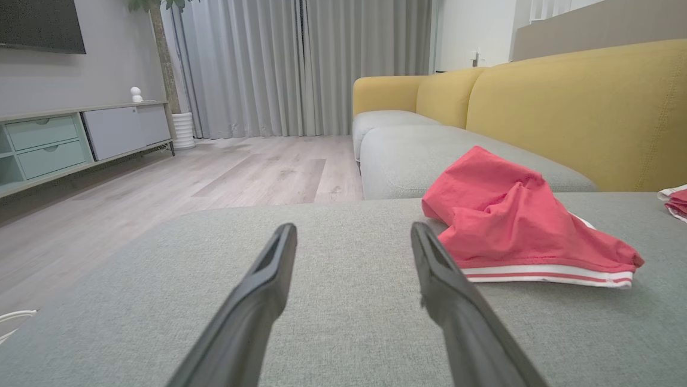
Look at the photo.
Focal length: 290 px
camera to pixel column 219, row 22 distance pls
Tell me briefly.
Roughly 3.44 metres.

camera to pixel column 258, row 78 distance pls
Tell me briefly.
Roughly 3.63 metres.

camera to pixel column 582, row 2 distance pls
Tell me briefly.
Roughly 1.51 metres.

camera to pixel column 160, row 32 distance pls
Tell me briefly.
Roughly 2.84 metres.

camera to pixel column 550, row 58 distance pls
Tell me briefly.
Roughly 1.06 metres.

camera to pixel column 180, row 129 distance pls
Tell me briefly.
Roughly 3.01 metres.

